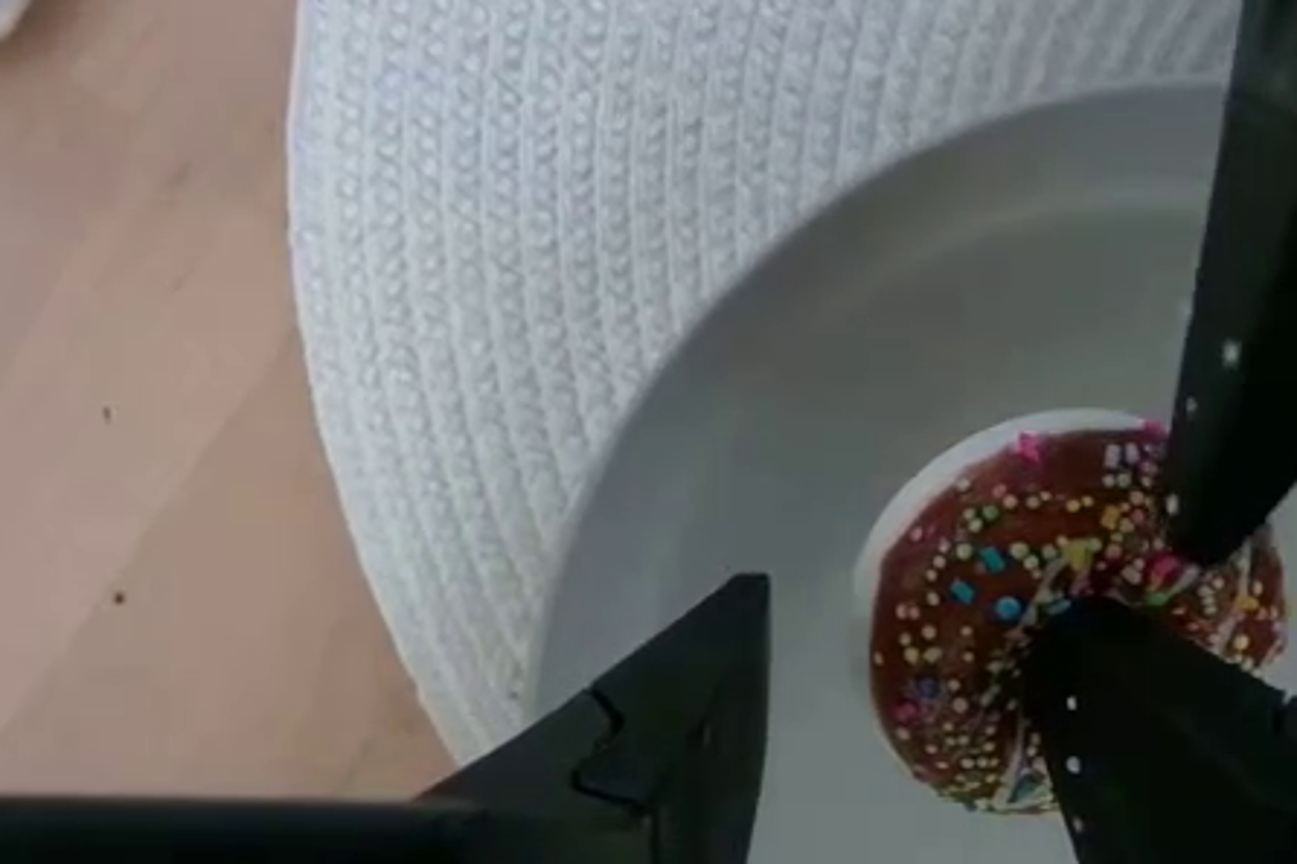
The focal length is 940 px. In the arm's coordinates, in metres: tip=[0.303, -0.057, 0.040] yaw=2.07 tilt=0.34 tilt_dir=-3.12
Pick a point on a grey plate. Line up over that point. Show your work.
Grey plate: pixel (716, 417)
Going straight down, the gripper lands at: (871, 615)
Offset right in the image ≈ -0.015 m
Offset up in the image ≈ 0.023 m
Image right, in the arm's axes = (cos(yaw), sin(yaw)) = (cos(2.07), sin(2.07)) = (-0.479, 0.878)
Image up, in the arm's axes = (-sin(yaw), cos(yaw)) = (-0.878, -0.479)
Move = offset right × image right + offset up × image up = -0.015 × (-0.479, 0.878) + 0.023 × (-0.878, -0.479) = (-0.013, -0.024) m
Target = tip + move = (0.303, -0.057) + (-0.013, -0.024) = (0.290, -0.081) m
Distance to move = √((-0.013)² + (-0.024)²) = 0.027 m
Lined up before moving (within 0.02 m)? 0.027 ≥ 0.02, so no
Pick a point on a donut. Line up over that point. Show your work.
Donut: pixel (1054, 603)
Going straight down, the gripper lands at: (871, 615)
Offset right in the image ≈ 0.015 m
Offset up in the image ≈ 0.004 m
Image right, in the arm's axes = (cos(yaw), sin(yaw)) = (cos(2.07), sin(2.07)) = (-0.479, 0.878)
Image up, in the arm's axes = (-sin(yaw), cos(yaw)) = (-0.878, -0.479)
Move = offset right × image right + offset up × image up = 0.015 × (-0.479, 0.878) + 0.004 × (-0.878, -0.479) = (-0.011, 0.011) m
Target = tip + move = (0.303, -0.057) + (-0.011, 0.011) = (0.292, -0.046) m
Distance to move = √((-0.011)² + 0.011²) = 0.016 m
Lined up before moving (within 0.02 m)? 0.016 < 0.02, so yes
